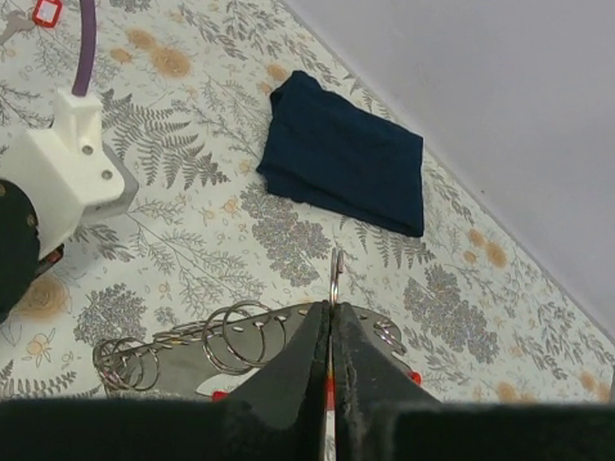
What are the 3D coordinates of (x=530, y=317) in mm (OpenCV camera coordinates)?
(316, 123, 692)

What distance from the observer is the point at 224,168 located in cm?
56.9

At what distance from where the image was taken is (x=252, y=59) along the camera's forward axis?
668 mm

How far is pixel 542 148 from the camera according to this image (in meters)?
0.675

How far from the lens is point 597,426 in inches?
1.25

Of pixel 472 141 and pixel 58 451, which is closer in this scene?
pixel 58 451

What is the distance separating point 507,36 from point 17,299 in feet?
2.010

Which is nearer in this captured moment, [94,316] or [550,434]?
[550,434]

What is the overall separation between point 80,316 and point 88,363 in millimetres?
41

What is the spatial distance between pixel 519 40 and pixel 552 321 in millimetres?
393

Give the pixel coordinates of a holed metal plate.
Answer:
(234, 352)

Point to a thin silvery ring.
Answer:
(336,272)

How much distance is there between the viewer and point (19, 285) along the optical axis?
0.713 ft

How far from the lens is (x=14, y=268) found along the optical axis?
213 mm

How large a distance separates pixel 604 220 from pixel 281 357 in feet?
2.358

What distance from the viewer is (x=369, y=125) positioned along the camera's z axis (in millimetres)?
658

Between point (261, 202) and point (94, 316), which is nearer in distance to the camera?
point (94, 316)

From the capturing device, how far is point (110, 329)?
43.7 cm

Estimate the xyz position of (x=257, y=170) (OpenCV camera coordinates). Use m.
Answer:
(-0.056, -0.068, 0.581)
